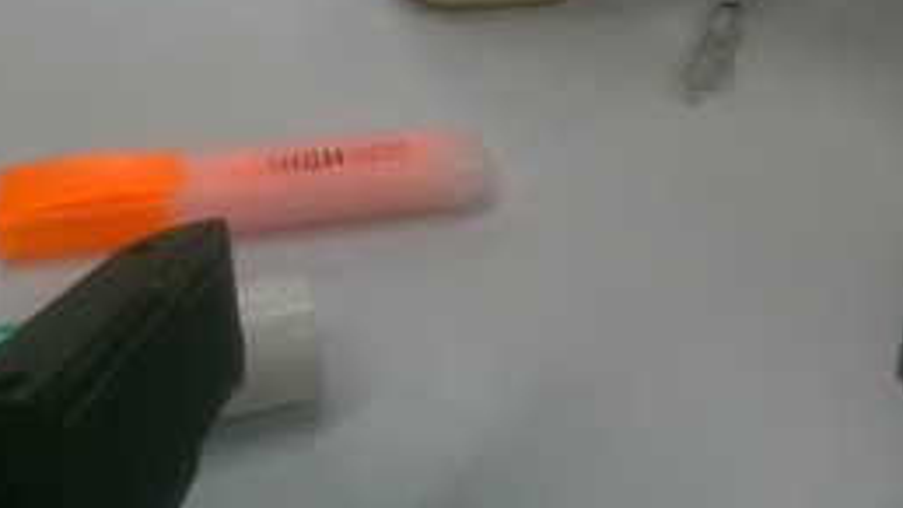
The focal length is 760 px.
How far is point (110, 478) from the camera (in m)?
0.07
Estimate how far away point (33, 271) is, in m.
0.18
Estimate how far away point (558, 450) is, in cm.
16.3
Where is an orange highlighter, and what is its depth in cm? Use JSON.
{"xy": [78, 204], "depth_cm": 17.6}
